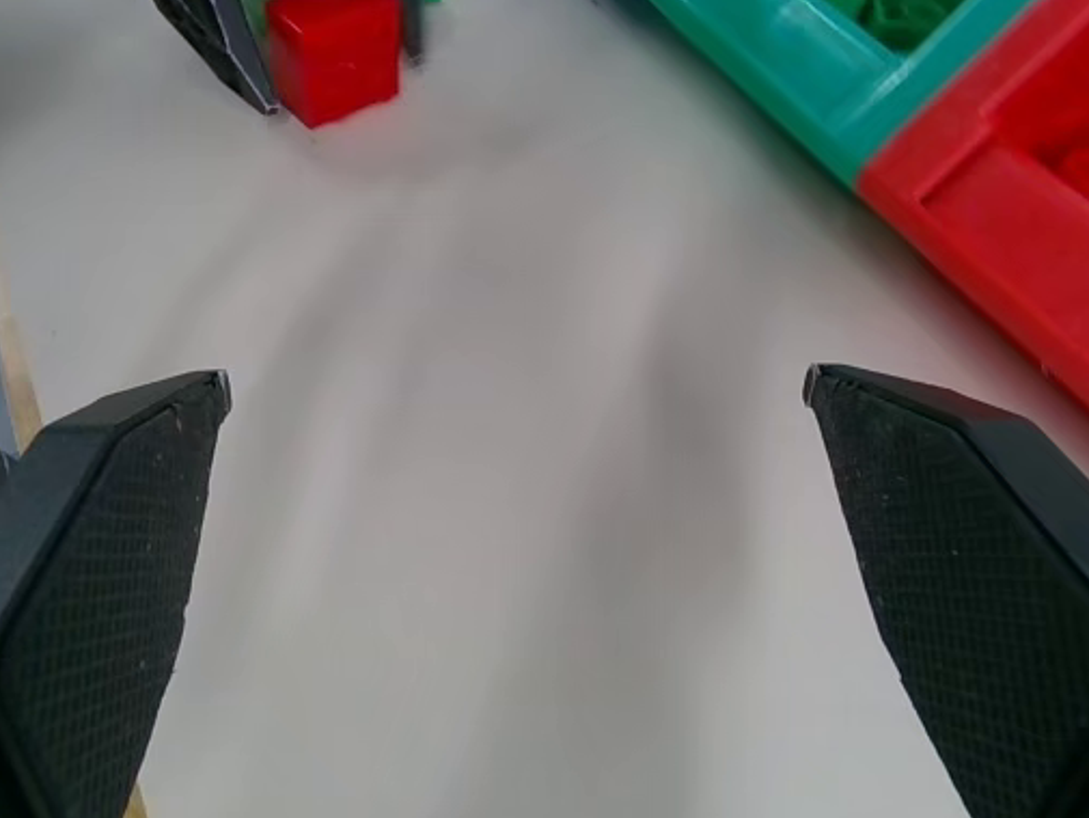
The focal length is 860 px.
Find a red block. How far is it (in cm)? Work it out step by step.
Position in the image: (333, 29)
Opposite edges: (270, 69), (397, 29)
Apparent span = √((397 - 270)² + (69 - 29)²) = 133 px
True span ≈ 3.7 cm
Distance from the camera = focal length · true span / apparent span = 860 · 3.7 / 133 = 23.9 cm
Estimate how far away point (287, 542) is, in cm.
15.9
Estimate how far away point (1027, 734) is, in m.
0.065
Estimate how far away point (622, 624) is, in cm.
15.2
